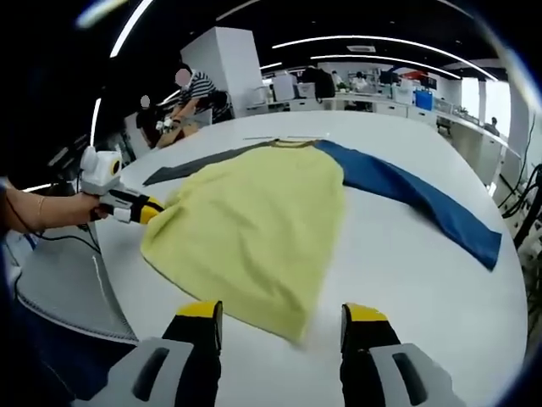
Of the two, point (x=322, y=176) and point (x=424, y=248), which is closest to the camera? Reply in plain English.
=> Between point (x=424, y=248) and point (x=322, y=176), the nearer to the camera turns out to be point (x=424, y=248).
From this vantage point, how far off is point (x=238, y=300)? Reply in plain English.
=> Point (x=238, y=300) is at a depth of 14.2 centimeters.
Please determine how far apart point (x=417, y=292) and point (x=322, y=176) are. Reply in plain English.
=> Point (x=322, y=176) lies at a distance from point (x=417, y=292) of about 19.0 centimeters.
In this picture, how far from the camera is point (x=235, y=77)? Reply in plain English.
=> The range from the camera to point (x=235, y=77) is 224.1 centimeters.
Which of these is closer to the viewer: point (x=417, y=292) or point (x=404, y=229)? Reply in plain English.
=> Measured from the camera, the closer of point (x=417, y=292) and point (x=404, y=229) is point (x=417, y=292).
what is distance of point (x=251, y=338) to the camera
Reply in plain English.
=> In camera coordinates, point (x=251, y=338) has a depth of 11.6 centimeters.
